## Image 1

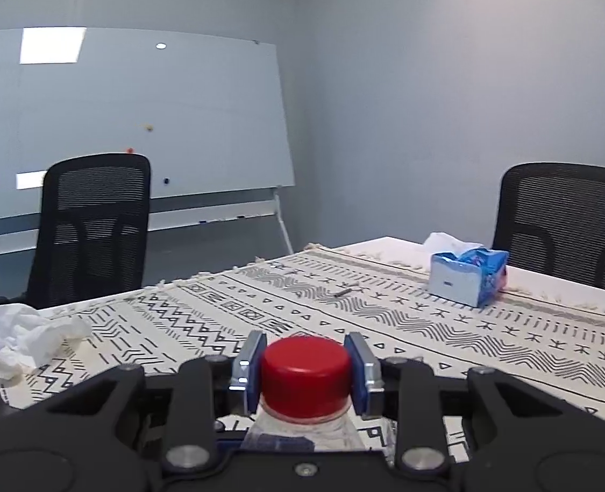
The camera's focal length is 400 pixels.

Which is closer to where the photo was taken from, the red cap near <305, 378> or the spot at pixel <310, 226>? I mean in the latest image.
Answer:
the red cap near <305, 378>
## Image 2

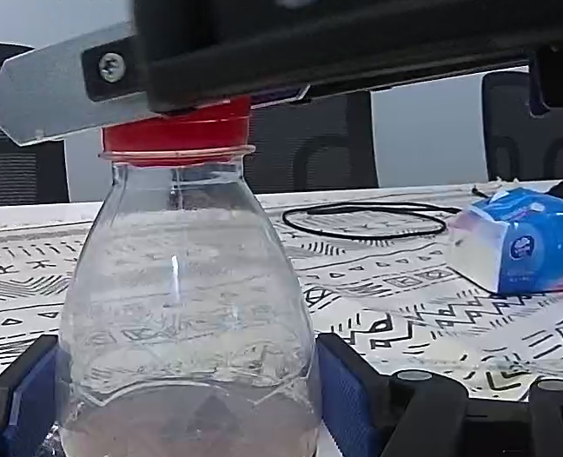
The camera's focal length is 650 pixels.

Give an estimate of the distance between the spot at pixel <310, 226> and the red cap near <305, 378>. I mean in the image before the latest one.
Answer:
about 2.35 metres
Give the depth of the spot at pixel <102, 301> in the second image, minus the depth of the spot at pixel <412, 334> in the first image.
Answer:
-0.42 metres
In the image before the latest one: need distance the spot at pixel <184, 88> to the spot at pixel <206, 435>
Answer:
about 2.10 metres
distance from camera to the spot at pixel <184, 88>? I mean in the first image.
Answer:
about 1.90 metres
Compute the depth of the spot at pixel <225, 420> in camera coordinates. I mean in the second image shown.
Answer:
about 0.11 metres
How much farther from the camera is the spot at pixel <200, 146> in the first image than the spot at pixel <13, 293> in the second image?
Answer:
1.45 metres
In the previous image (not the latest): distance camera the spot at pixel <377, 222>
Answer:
about 2.09 metres
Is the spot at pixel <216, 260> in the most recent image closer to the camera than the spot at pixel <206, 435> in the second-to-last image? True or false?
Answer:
false
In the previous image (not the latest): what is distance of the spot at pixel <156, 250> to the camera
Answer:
about 1.96 metres
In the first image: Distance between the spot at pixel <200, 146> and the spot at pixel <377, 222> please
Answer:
about 0.99 metres
